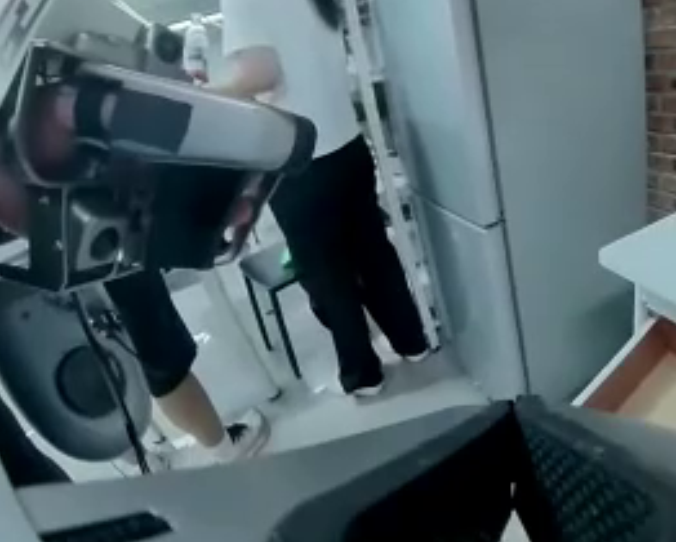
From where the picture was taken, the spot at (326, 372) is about 1591 mm away.
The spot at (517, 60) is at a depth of 622 mm.
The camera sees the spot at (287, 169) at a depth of 162 mm.
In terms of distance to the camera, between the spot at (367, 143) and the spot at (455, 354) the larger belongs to the spot at (455, 354).
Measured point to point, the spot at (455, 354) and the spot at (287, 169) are 1326 mm apart.
